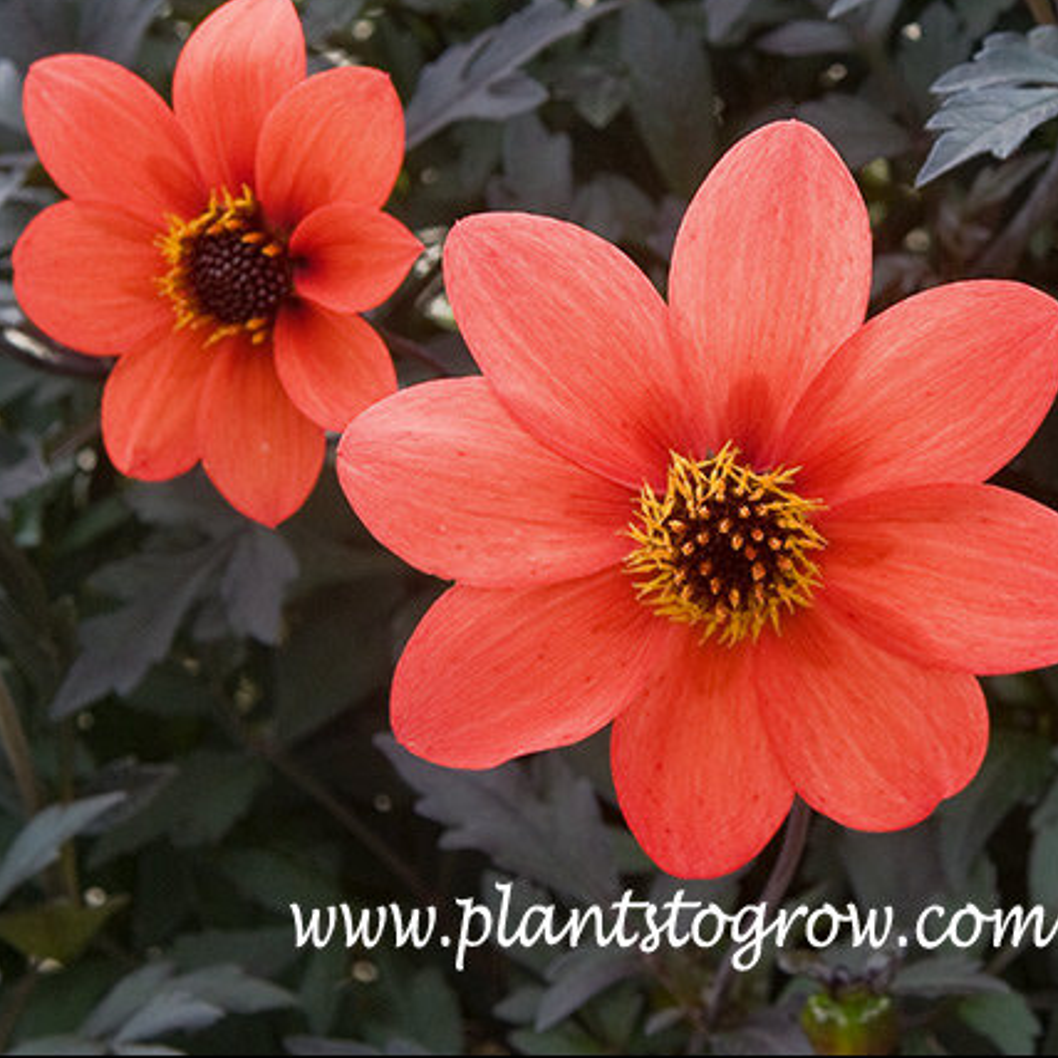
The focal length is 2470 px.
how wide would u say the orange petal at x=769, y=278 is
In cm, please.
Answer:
about 1.9 centimeters
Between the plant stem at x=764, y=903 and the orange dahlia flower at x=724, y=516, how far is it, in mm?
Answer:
about 53 millimeters
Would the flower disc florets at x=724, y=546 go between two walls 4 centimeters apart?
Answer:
yes
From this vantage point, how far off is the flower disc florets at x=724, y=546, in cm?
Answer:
about 24.8 centimeters
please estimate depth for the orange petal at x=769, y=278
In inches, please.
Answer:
about 9.6 inches
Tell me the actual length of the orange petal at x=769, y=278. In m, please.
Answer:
about 0.032 meters
